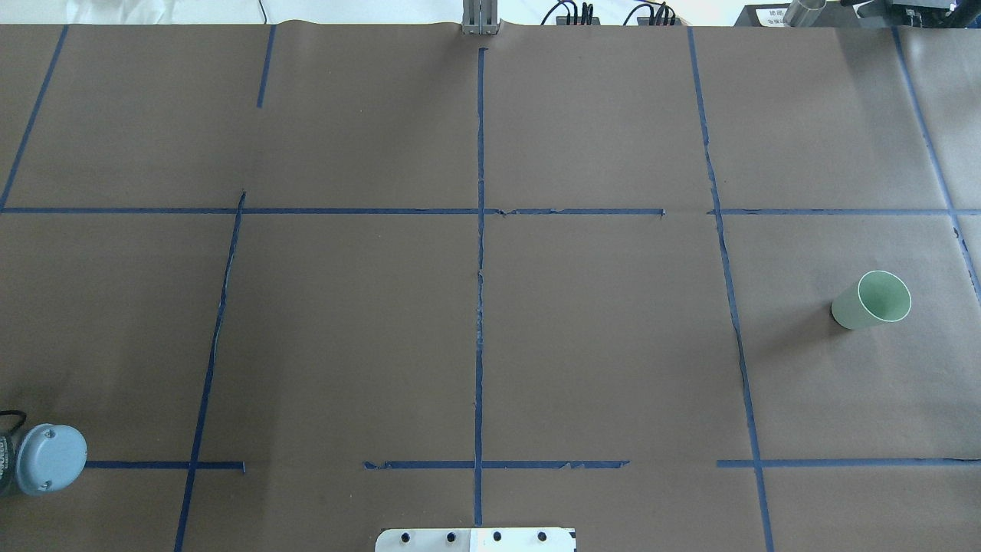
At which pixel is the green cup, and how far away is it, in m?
(880, 295), 0.806 m
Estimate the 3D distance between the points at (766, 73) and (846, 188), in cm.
25.8
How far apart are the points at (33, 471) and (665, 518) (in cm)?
75.9
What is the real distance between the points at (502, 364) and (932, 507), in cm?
62.7
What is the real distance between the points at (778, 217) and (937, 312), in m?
0.277
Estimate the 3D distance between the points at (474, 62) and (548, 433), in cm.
68.4
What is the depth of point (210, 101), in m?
0.974
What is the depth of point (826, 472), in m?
0.759
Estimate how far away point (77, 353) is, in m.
0.807
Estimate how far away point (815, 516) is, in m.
0.735
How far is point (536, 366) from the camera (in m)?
0.805
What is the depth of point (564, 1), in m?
1.127
